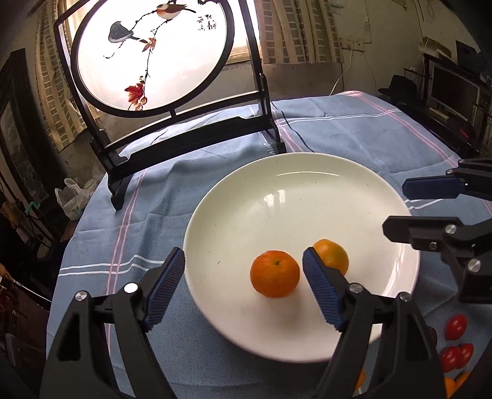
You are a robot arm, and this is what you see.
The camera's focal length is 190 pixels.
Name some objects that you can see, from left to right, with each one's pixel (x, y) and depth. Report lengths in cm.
1. white plastic bag: [91, 185], 90.9 cm
2. white plate: [288, 203], 23.7 cm

